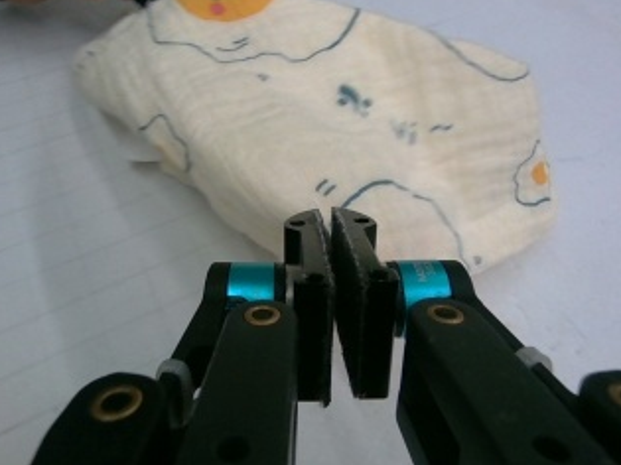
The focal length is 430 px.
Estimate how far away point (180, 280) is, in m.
0.188
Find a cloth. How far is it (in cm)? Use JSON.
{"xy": [361, 97], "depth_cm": 21.0}
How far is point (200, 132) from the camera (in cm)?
19.2
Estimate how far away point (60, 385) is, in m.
0.163
